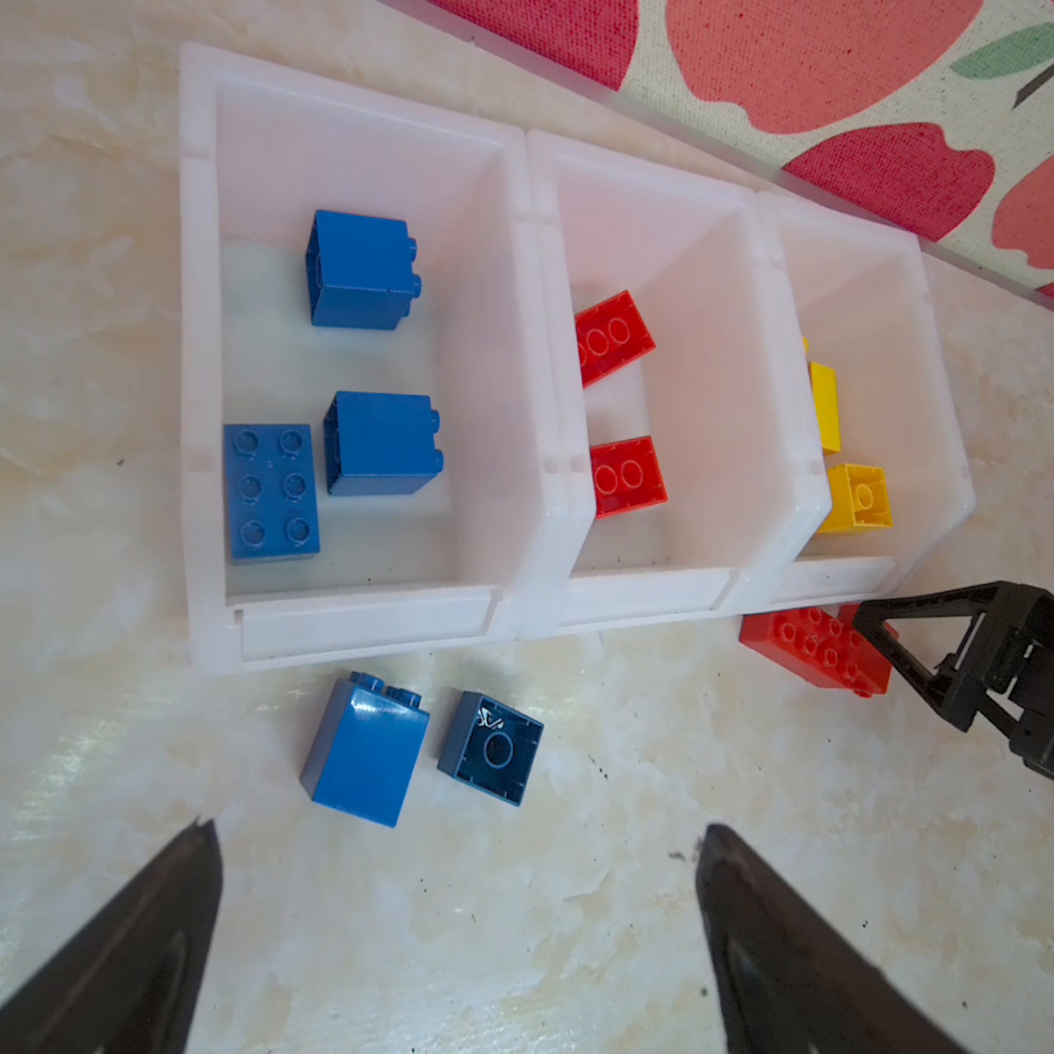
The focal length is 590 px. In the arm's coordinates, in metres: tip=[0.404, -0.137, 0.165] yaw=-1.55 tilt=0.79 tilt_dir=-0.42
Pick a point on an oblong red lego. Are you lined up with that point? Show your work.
Oblong red lego: at (812, 647)
Spot straight below the gripper: (322, 752)
Offset right in the picture ≈ 0.255 m
Offset up in the picture ≈ 0.035 m
Picture right, in the arm's axes = (cos(yaw), sin(yaw)) = (cos(-1.55), sin(-1.55)) = (0.021, -1.000)
Picture up, in the arm's axes = (-sin(yaw), cos(yaw)) = (1.000, 0.021)
Move = offset right × picture right + offset up × picture up = 0.255 × (0.021, -1.000) + 0.035 × (1.000, 0.021) = (0.040, -0.254) m
Goal = tip + move = (0.404, -0.137) + (0.040, -0.254) = (0.444, -0.391) m
Length of the move = √(0.040² + (-0.254)²) = 0.257 m
Lined up (within 0.02 m)? 0.257 ≥ 0.02, so no
